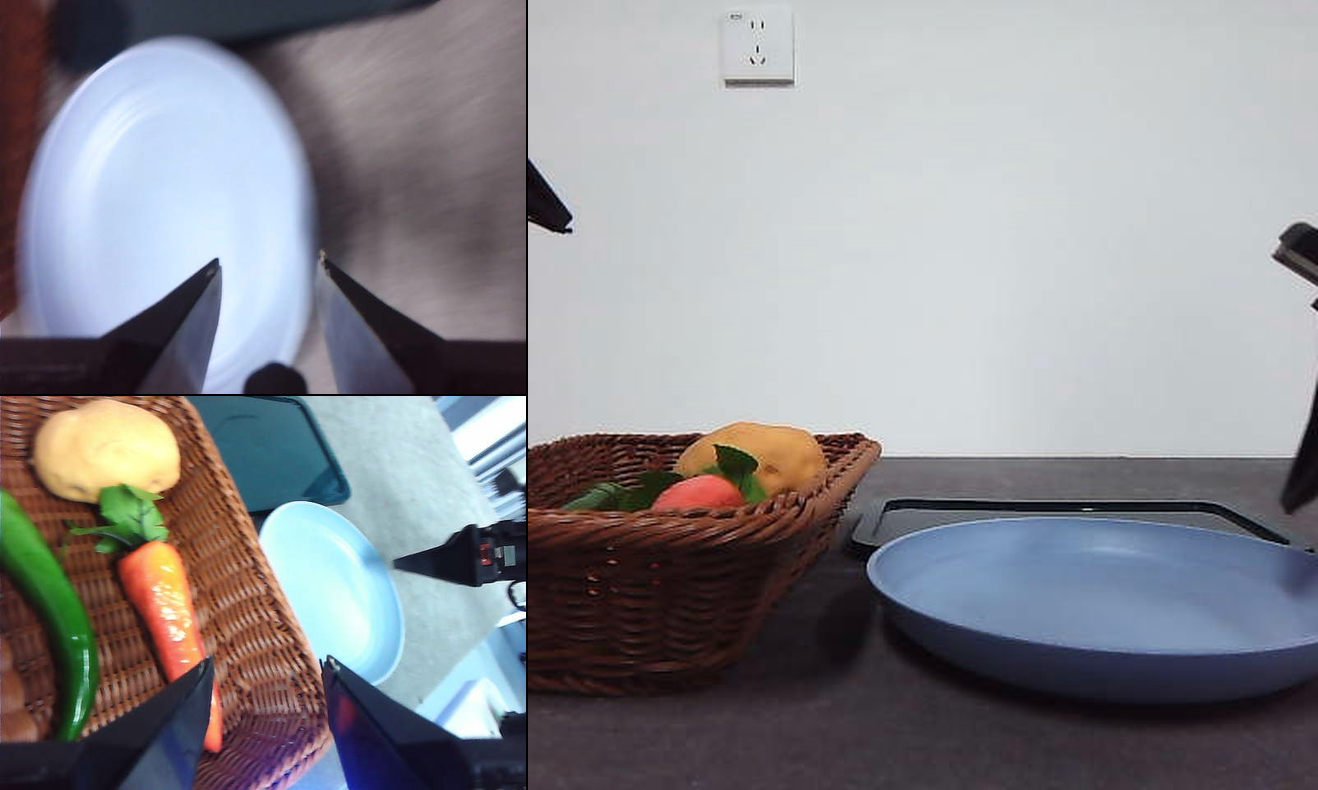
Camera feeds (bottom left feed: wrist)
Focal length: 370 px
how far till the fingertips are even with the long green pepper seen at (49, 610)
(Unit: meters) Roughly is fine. 0.07 meters
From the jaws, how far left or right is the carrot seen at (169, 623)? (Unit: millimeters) left 64 millimeters
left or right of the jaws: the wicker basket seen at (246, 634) left
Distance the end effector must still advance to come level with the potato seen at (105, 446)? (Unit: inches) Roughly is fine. 5 inches
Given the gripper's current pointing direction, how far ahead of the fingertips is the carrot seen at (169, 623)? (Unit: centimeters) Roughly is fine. 10 centimeters
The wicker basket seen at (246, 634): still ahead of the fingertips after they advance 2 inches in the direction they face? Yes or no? yes
